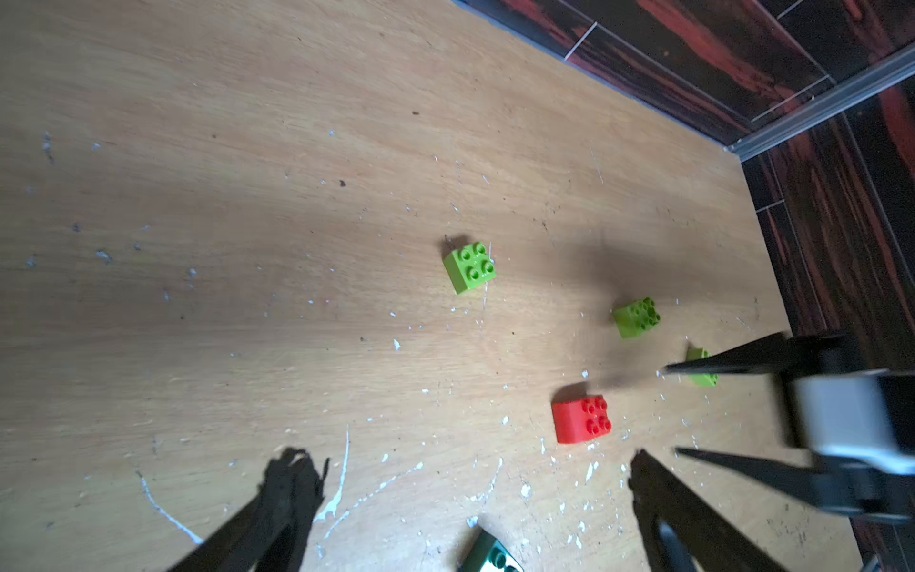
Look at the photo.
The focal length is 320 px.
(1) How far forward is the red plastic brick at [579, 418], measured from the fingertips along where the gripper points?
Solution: 13.9 cm.
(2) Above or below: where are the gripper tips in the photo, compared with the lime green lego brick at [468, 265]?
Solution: Below.
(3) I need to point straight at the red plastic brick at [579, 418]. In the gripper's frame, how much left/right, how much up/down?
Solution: Right: 9.7 cm, down: 13.1 cm.
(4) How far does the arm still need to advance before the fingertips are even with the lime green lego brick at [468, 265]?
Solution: 18.1 cm.
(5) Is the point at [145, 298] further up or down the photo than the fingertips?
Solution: Up.
